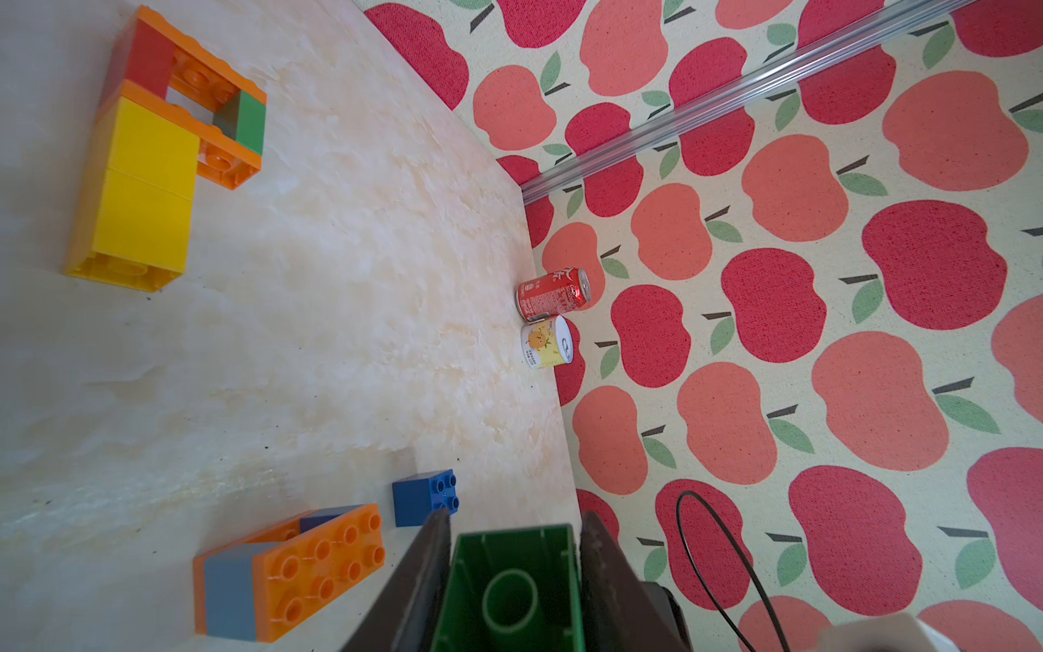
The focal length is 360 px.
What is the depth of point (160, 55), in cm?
19.3
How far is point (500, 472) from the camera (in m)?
0.450
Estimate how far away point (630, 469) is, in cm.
68.6
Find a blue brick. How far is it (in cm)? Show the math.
Position in the image: (423, 500)
Endpoints: (394, 503), (456, 494)
Size in pixels = √((456 - 394)² + (503 - 494)²) = 63 px
Physical size ≈ 4.9 cm
Depth = focal length × physical size / size in pixels = 360 × 4.9 / 63 = 28.0 cm
